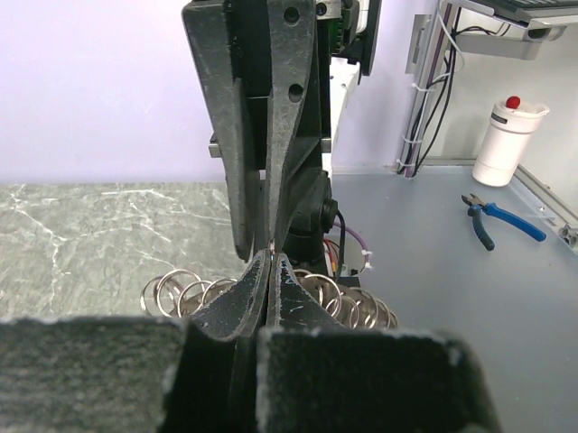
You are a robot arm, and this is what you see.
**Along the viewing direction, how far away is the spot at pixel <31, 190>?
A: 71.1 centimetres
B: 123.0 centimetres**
A: 71.1 centimetres

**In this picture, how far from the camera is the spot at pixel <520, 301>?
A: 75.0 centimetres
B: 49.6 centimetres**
B: 49.6 centimetres

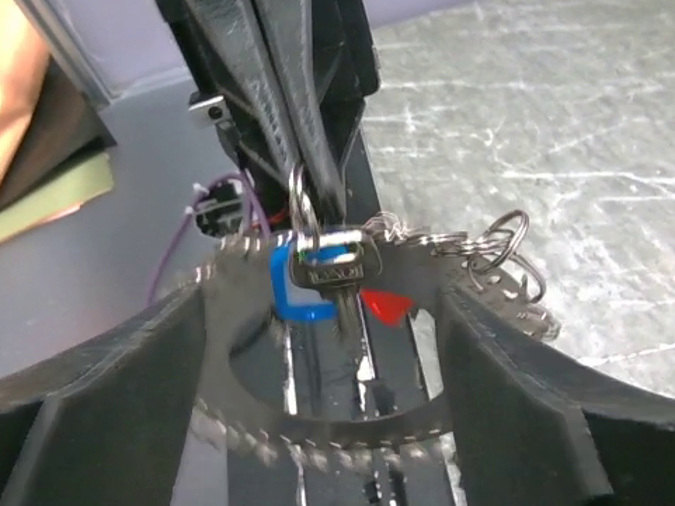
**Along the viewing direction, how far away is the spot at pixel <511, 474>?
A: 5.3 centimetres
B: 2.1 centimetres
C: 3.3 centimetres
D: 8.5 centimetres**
D: 8.5 centimetres

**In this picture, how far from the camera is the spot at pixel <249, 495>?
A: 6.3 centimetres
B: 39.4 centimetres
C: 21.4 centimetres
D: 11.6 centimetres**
B: 39.4 centimetres

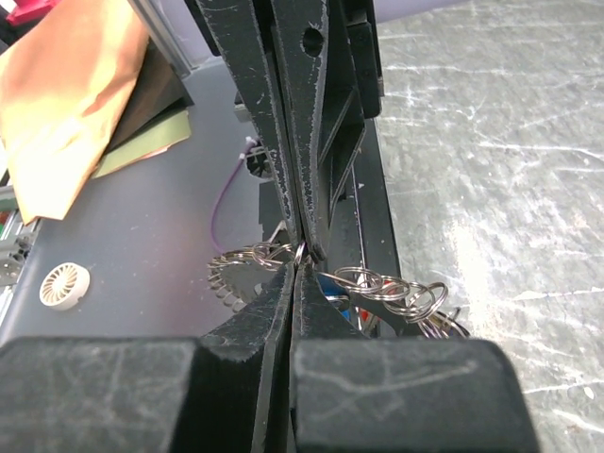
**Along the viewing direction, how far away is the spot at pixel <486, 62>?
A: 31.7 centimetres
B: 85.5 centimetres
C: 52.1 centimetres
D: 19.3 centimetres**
C: 52.1 centimetres

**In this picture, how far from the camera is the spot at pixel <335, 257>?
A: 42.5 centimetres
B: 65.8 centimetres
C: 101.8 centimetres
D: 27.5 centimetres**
A: 42.5 centimetres

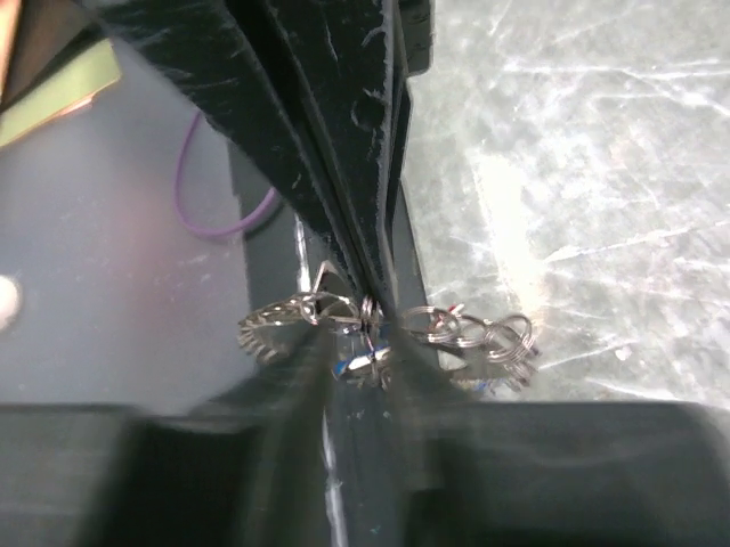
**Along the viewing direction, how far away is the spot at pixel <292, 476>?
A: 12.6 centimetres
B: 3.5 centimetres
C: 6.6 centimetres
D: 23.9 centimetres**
C: 6.6 centimetres

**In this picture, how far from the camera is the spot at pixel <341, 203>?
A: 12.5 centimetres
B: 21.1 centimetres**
A: 12.5 centimetres

